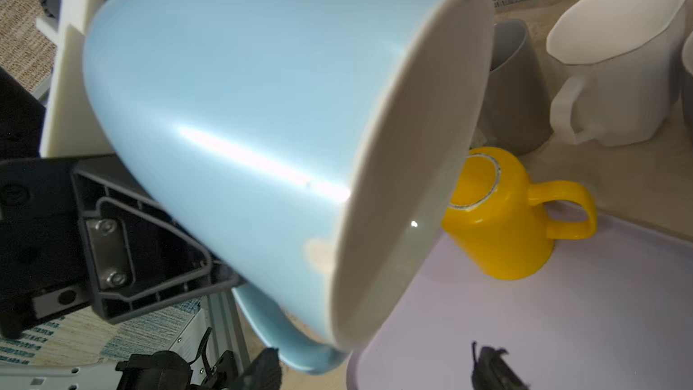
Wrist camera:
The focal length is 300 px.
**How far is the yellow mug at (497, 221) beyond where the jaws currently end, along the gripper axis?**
It's 127 millimeters.

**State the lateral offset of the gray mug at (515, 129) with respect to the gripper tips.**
That's 152 millimeters to the right.

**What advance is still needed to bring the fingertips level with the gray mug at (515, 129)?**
The gray mug at (515, 129): 257 millimeters.

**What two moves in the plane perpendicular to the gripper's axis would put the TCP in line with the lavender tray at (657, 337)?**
It's 191 millimeters to the right and 86 millimeters down.

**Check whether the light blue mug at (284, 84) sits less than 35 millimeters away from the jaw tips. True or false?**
False

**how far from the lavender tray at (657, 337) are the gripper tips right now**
My estimate: 223 millimeters.

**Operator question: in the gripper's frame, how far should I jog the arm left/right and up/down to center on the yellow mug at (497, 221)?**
The sideways and vertical offset from the gripper's axis to the yellow mug at (497, 221) is 90 millimeters to the right and 29 millimeters down.

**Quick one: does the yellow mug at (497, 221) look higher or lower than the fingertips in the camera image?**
In the camera image, the yellow mug at (497, 221) appears higher than the fingertips.

